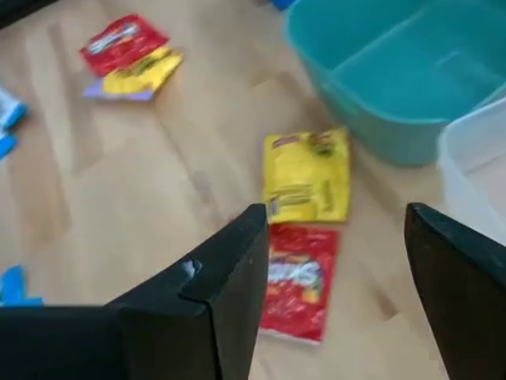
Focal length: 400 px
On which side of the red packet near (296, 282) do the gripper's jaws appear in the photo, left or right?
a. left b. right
b. right
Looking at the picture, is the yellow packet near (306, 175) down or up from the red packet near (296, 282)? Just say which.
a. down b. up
b. up
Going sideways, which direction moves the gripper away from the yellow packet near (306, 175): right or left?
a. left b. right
b. right
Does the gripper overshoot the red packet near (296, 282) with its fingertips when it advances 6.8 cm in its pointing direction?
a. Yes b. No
b. No
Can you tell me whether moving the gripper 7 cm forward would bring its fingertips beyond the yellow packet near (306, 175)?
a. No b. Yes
a. No
